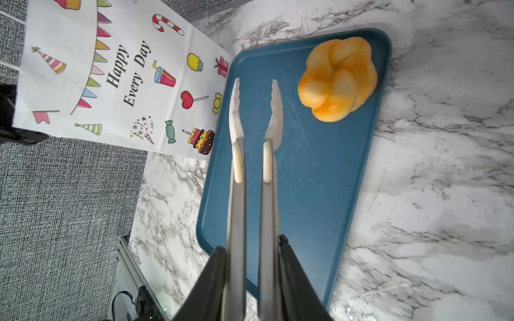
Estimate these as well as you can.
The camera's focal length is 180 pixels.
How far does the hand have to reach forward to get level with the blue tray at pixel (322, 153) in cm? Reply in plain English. 16.2 centimeters or so.
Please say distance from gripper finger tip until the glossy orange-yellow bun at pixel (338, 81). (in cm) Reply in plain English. The gap is 20.2 centimeters.
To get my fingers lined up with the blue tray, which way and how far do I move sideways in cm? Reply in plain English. From here, 9.7 centimeters to the right.
